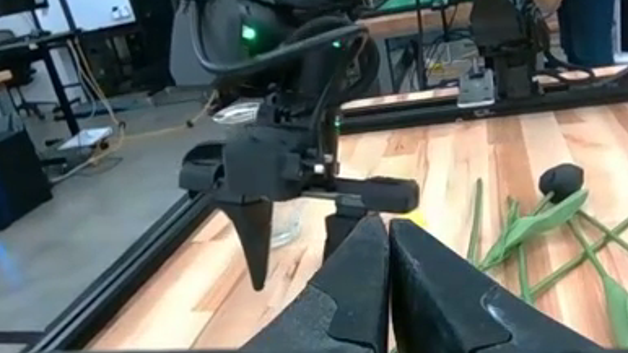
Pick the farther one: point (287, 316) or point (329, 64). The farther one is point (329, 64).
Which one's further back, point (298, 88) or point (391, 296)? Point (298, 88) is the farther one.
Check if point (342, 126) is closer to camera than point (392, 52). yes
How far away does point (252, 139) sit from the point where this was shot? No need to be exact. The camera is 357 mm from point (252, 139).
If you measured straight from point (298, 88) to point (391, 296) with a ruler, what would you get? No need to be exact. Somewhere around 276 mm.
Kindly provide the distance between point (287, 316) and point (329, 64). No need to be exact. They're about 297 mm apart.
